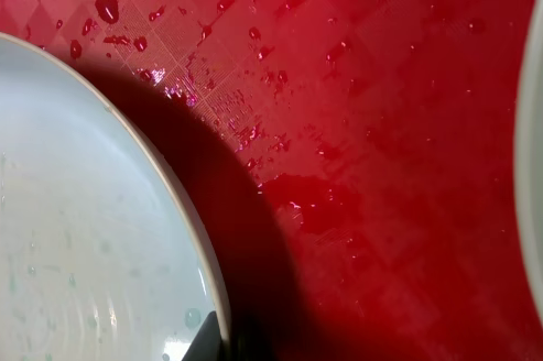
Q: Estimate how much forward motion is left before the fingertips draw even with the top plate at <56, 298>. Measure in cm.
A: 2 cm
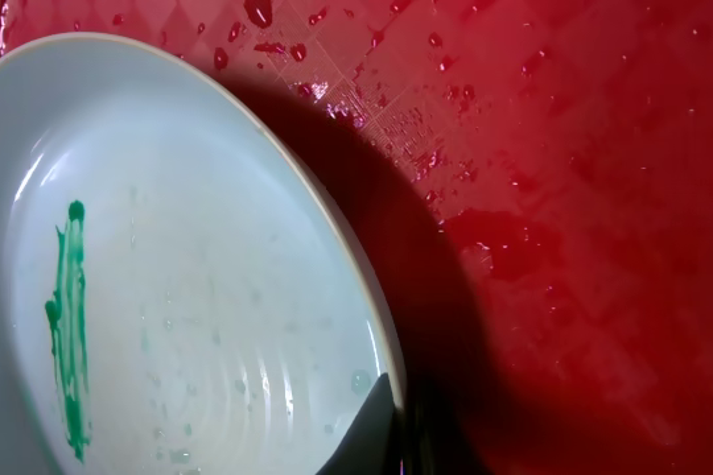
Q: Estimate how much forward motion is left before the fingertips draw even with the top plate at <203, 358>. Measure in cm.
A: 2 cm
